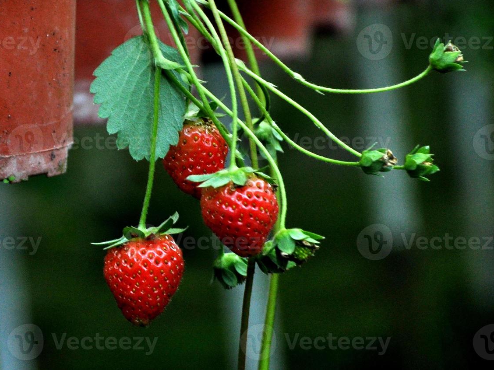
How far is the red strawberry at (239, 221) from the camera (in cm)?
122.1
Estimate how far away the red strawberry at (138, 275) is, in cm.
125.0
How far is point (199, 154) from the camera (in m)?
1.25
